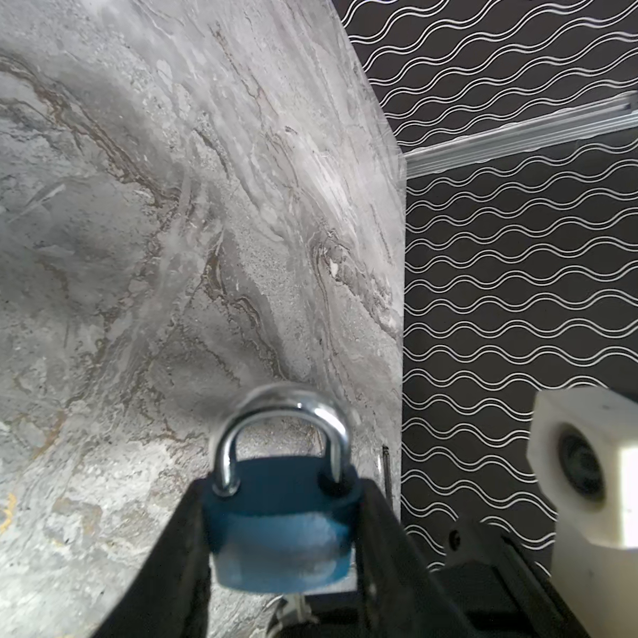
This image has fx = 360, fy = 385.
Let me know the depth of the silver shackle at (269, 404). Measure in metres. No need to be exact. Close to 0.07 m.
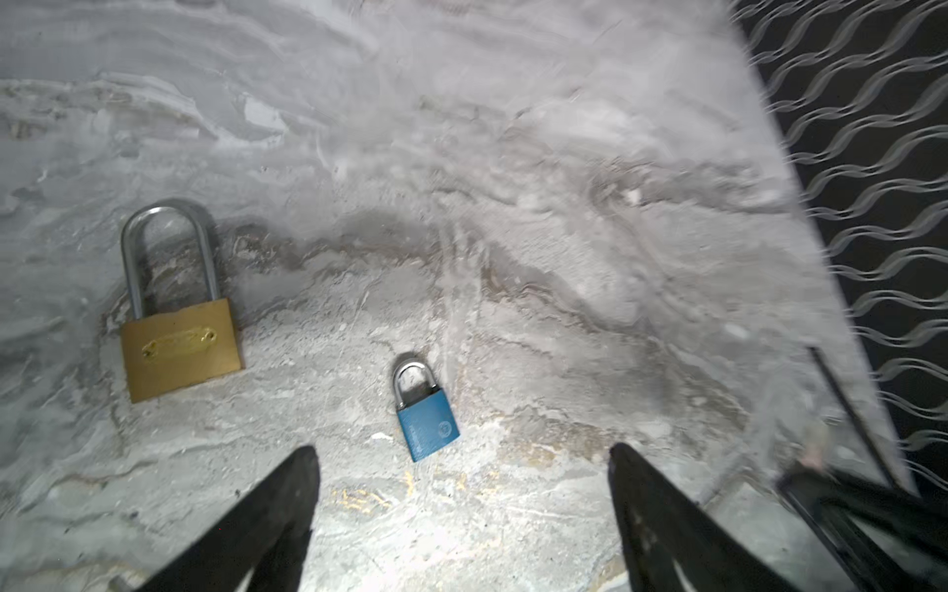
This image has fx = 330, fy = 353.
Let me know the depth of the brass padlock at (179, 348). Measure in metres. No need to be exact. Close to 0.20 m.
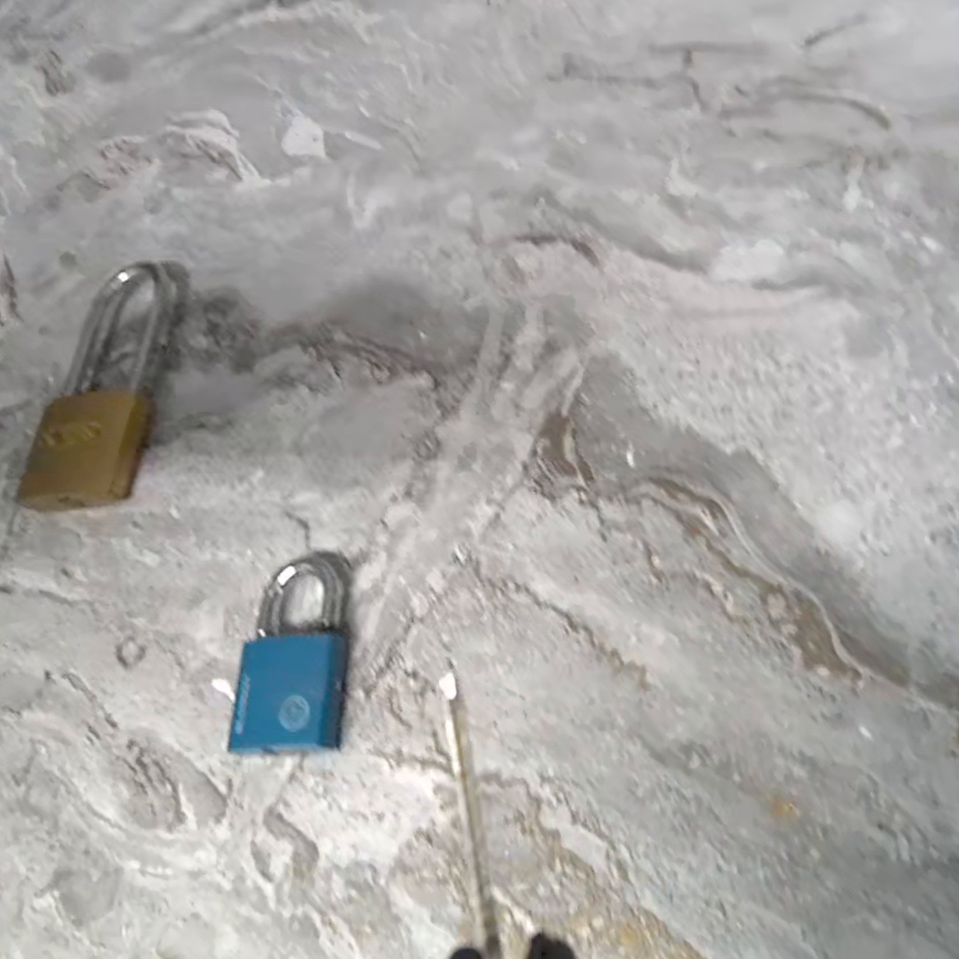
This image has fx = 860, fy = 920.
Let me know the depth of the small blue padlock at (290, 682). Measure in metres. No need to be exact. Close to 0.28 m.
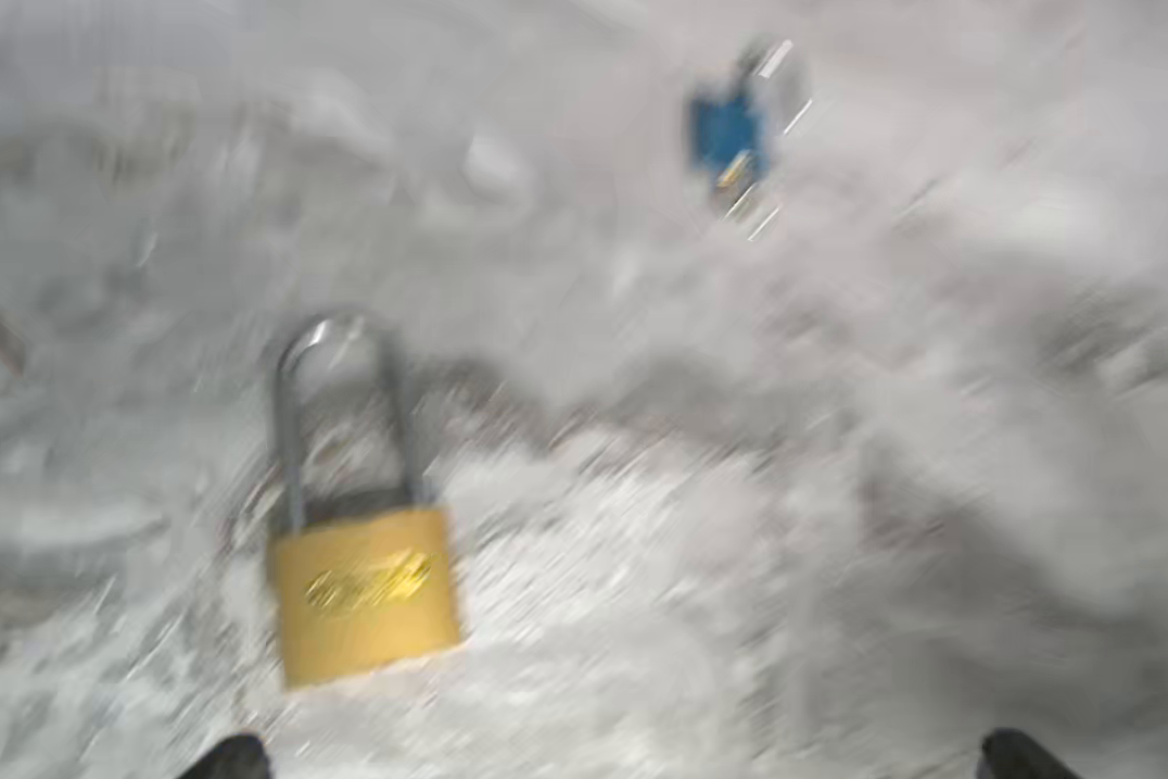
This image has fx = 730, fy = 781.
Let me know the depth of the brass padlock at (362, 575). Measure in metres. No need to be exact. Close to 0.24 m.
